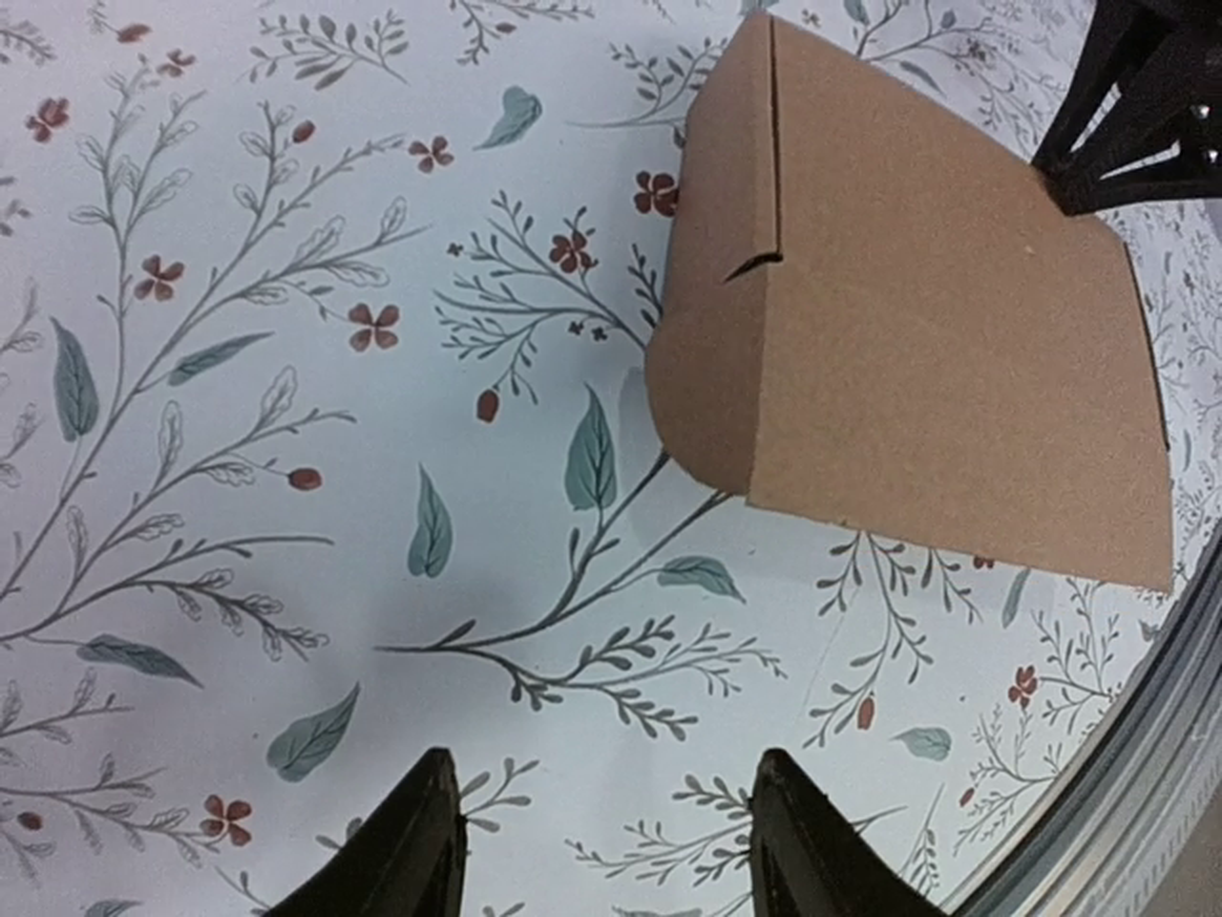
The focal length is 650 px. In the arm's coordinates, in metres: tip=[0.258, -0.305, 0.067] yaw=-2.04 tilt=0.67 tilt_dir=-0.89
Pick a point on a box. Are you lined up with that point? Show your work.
Box: at (936, 344)
Spot straight below the gripper: (526, 699)
Error right in the picture ~ 0.082 m
Error up in the picture ~ 0.083 m
Picture right, in the arm's axes = (cos(yaw), sin(yaw)) = (cos(-2.04), sin(-2.04)) = (-0.452, -0.892)
Picture up, in the arm's axes = (-sin(yaw), cos(yaw)) = (0.892, -0.452)
Move = error right * picture right + error up * picture up = 0.082 * (-0.452, -0.892) + 0.083 * (0.892, -0.452) = (0.037, -0.111) m
Target = tip + move = (0.258, -0.305) + (0.037, -0.111) = (0.295, -0.416) m
Distance to move = sqrt(0.037**2 + (-0.111)**2) = 0.117 m
Lined up (within 0.02 m)? 0.117 >= 0.02, so no
